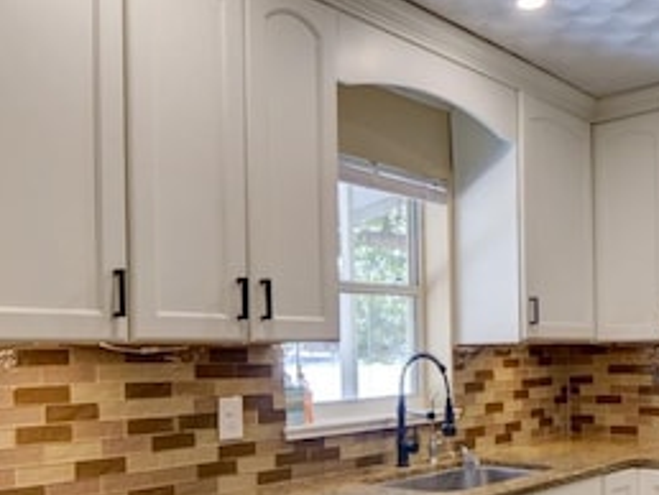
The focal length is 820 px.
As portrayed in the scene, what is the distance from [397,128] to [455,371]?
3.22 ft

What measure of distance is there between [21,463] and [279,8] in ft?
4.41

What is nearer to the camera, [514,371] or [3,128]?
[3,128]

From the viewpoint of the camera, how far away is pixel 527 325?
3.11m

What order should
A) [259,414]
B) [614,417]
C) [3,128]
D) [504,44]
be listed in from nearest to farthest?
[3,128] → [259,414] → [504,44] → [614,417]

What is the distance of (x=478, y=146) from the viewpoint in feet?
10.8

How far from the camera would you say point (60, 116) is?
1.86m

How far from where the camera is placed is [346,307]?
3.02m

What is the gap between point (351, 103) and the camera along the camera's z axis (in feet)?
9.68

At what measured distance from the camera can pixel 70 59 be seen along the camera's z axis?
1.89m

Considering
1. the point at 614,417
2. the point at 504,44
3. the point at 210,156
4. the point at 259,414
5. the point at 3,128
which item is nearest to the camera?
the point at 3,128

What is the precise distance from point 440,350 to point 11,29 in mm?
1988

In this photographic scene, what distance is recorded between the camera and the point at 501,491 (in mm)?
2336

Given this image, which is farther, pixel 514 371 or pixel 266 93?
pixel 514 371

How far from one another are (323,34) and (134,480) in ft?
4.43

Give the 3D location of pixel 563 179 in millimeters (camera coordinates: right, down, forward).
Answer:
(981, -275, 3422)

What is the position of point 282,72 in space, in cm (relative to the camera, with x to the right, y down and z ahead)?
(-12, -46, 232)

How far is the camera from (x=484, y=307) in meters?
3.20

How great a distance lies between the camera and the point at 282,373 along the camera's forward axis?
2574 millimetres

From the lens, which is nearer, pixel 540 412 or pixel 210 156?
pixel 210 156

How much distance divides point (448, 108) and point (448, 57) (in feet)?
1.25

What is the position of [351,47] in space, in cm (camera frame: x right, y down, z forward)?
(8, -59, 258)

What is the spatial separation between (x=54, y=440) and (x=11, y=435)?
0.11 m
